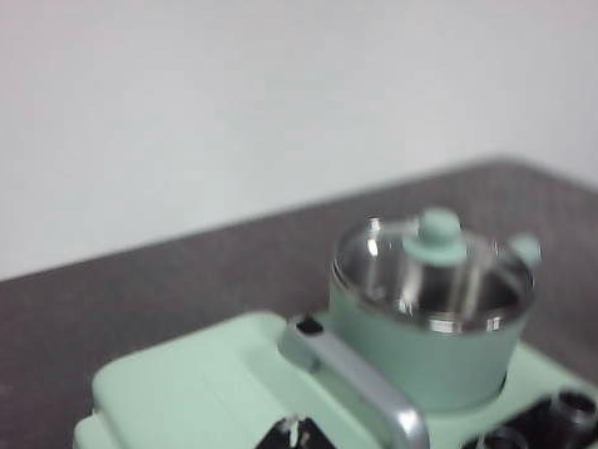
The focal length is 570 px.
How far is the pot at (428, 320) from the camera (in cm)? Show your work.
Real size ≈ 14.5 cm
Edges: (331, 277), (519, 336)
Size in pixels = √((519 − 331)² + (336 − 277)²) = 197 px
Distance = focal length × real size / size in pixels = 570 × 14.5 / 197 = 42.0 cm
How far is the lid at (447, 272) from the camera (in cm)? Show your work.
Real size ≈ 15.9 cm
Edges: (341, 239), (531, 299)
Size in pixels = √((531 − 341)² + (299 − 239)²) = 199 px
Distance = focal length × real size / size in pixels = 570 × 15.9 / 199 = 45.5 cm
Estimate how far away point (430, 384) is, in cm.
42.2
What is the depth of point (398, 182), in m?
0.970
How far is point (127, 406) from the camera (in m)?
0.392
